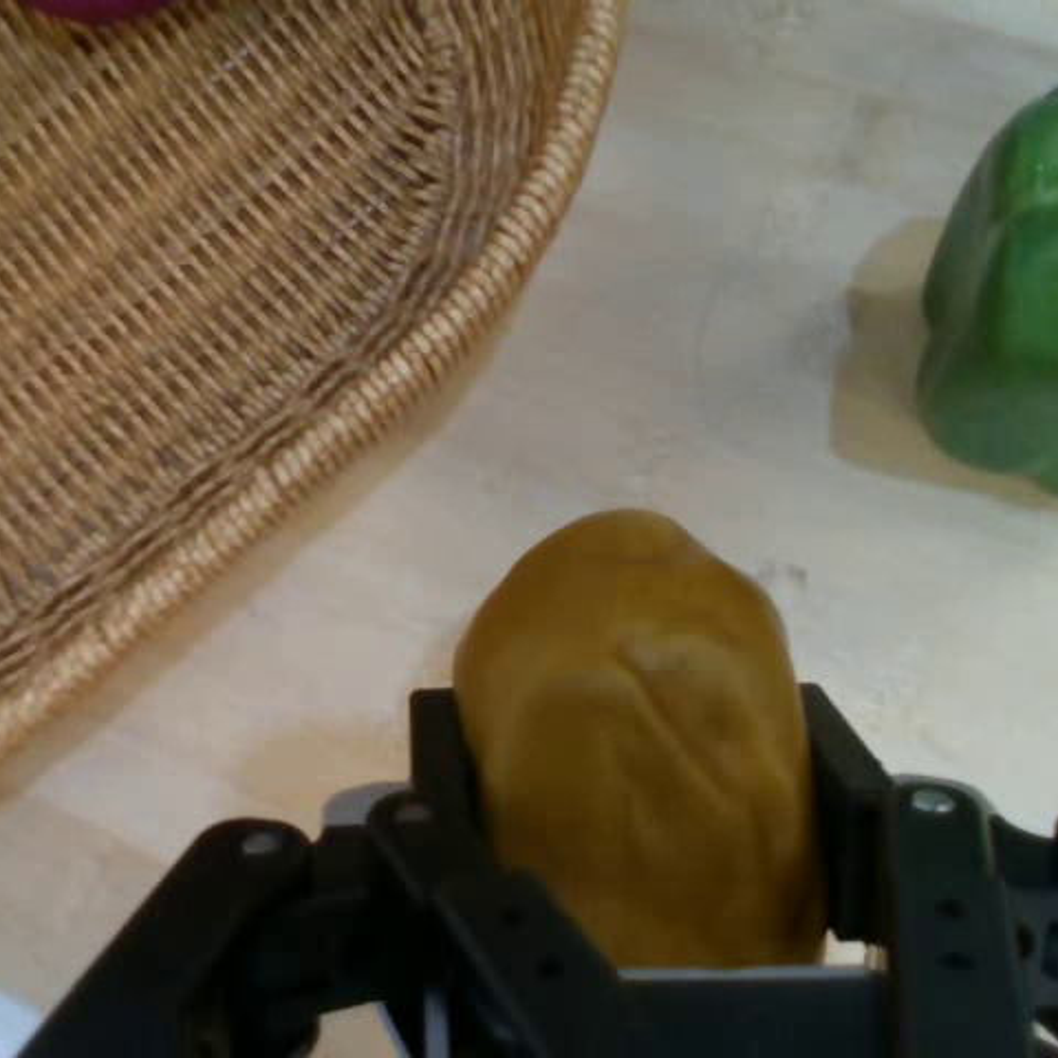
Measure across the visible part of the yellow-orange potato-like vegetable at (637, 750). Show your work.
Real span ~ 3.8 cm
Edges: (481, 782), (801, 718)
Span in the image = sqrt((801 - 481)**2 + (782 - 718)**2) = 326 px
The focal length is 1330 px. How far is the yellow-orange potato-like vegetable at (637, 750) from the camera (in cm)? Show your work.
Distance = focal length * real span / span in the image = 1330 * 3.8 / 326 = 15.5 cm
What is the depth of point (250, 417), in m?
0.336
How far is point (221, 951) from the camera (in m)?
0.115
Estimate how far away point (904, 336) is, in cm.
32.7
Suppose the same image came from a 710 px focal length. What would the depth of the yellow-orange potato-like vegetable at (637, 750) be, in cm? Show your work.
Distance = focal length * real span / span in the image = 710 * 3.8 / 326 = 8.3 cm
